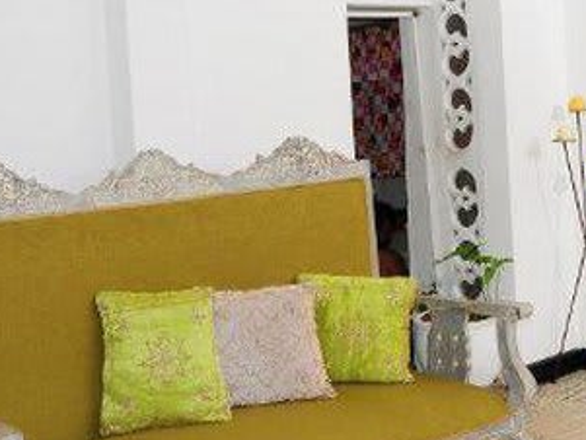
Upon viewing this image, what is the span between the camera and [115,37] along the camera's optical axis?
3952 millimetres

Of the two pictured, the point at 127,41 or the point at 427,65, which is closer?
the point at 127,41

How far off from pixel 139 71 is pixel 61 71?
10.2 inches

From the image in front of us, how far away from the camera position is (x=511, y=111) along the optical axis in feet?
17.8

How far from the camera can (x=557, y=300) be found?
5695 mm

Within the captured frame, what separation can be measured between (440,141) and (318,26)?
4.36 feet

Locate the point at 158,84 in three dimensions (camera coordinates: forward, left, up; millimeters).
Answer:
(3974, 463, 468)

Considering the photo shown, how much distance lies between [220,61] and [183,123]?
1.20 ft

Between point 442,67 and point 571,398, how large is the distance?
1.70 meters

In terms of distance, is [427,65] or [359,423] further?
[427,65]

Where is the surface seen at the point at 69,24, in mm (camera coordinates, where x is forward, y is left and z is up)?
(3907, 759, 665)

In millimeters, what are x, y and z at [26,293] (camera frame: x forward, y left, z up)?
(3368, 764, -206)

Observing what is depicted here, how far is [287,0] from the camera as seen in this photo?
4491mm

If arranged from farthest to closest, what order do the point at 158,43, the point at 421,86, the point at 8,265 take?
the point at 421,86 → the point at 158,43 → the point at 8,265

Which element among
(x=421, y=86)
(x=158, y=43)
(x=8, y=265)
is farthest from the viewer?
(x=421, y=86)

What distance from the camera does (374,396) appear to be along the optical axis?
144 inches

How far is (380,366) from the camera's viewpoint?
3.79m

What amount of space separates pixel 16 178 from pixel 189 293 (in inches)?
24.4

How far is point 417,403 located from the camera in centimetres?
359

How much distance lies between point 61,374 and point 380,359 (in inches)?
40.5

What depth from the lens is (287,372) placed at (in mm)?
3598

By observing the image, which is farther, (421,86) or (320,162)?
(421,86)

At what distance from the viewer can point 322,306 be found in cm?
384
